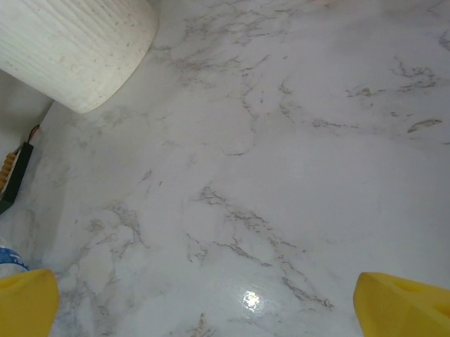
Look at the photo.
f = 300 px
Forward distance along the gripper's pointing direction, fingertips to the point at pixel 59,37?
13.5 in
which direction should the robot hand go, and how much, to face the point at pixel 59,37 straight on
7.4 in left, then 2.6 in up
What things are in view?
A white ribbed container, a dark object with a tan ridged part, part of a blue and white item, and yellow gripper fingers are in view over a marbled surface.
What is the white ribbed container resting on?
The white ribbed container is on the grey and white marbled surface.
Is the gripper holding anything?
No, there is nothing between the gripper's fingers.
